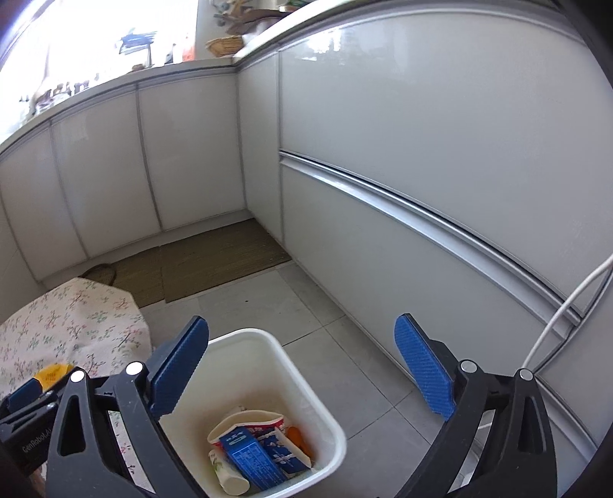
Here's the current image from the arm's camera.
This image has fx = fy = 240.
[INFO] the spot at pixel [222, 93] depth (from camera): 0.73 m
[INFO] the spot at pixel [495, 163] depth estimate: 0.18 m
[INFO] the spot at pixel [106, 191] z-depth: 0.67 m
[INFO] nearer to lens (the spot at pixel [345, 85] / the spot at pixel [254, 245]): the spot at pixel [345, 85]
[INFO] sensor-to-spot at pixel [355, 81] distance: 0.30 m
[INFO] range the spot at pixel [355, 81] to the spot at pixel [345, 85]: 0.03 m
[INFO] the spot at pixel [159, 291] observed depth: 0.72 m
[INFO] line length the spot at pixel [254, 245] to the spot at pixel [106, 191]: 0.67 m
